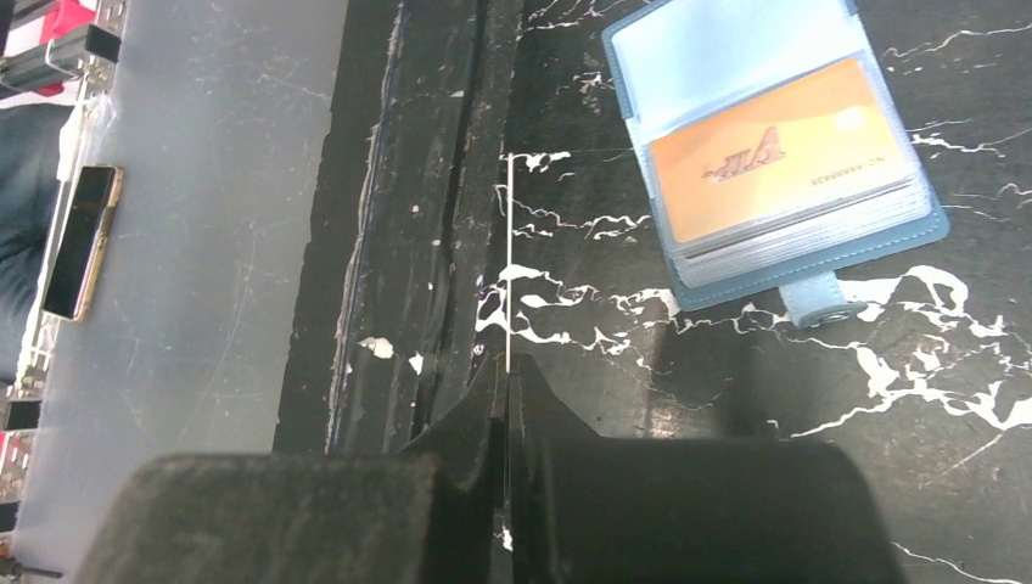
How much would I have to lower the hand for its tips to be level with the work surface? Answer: 11.8 centimetres
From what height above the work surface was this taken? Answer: 24.8 centimetres
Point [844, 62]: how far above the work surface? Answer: 1.6 centimetres
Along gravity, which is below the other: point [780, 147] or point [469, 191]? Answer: point [469, 191]
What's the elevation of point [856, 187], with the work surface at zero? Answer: 2.3 centimetres
